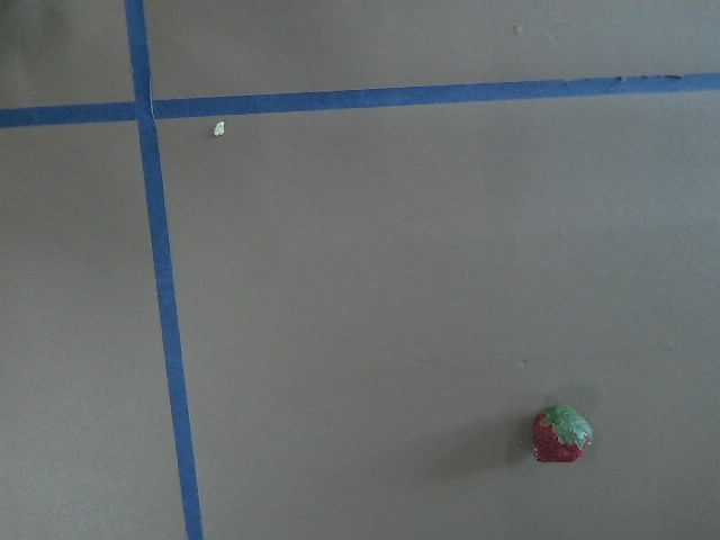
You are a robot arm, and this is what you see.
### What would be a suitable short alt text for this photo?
Strawberry on a surface marked with blue tape

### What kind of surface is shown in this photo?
A plain, flat grey-brown surface

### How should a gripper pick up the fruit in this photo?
Grip it gently around its sides so that it isn't crushed.

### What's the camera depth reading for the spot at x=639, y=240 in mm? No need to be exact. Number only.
310

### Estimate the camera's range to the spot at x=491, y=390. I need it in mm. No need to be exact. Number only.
317

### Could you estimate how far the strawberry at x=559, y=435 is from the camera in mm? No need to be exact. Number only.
296

